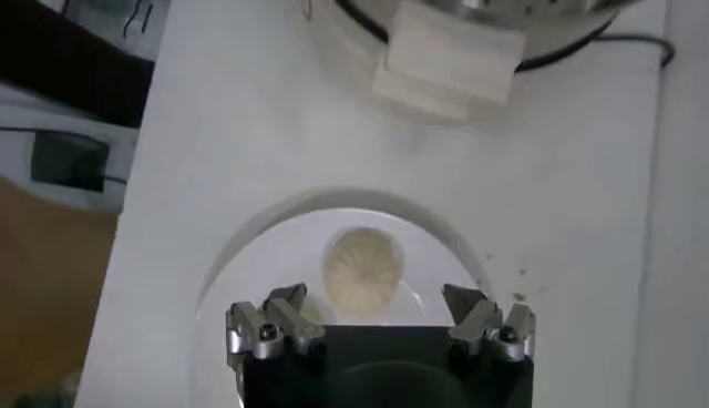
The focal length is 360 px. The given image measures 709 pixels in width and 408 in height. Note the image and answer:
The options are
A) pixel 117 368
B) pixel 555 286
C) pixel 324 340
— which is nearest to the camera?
pixel 324 340

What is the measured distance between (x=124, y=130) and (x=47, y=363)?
656mm

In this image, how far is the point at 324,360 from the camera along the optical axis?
0.141 meters

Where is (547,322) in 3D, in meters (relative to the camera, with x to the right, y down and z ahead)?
(0.209, 0.128, 0.397)

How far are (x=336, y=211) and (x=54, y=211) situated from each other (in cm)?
99.0

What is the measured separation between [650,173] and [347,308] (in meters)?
0.385

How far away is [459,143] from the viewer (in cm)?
40.5

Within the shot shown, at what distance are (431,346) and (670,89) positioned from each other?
0.482m

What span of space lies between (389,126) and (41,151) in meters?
0.882

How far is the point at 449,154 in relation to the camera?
1.321 ft

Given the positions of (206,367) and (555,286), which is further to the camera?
(555,286)

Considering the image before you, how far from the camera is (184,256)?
1.215 feet

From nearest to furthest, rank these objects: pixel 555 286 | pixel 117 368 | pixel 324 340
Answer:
1. pixel 324 340
2. pixel 117 368
3. pixel 555 286

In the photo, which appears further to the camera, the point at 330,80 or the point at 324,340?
the point at 330,80

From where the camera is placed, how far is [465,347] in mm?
147

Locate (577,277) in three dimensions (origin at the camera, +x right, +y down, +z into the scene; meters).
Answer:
(0.245, 0.081, 0.403)

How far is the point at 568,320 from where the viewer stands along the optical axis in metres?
0.398

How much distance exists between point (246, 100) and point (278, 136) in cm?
5.3

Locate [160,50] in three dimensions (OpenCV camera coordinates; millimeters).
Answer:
(-213, -166, 386)

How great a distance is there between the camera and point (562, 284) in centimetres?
40.1

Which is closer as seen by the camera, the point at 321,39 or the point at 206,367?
the point at 206,367

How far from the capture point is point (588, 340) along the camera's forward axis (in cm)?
39.8

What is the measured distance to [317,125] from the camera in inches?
15.50
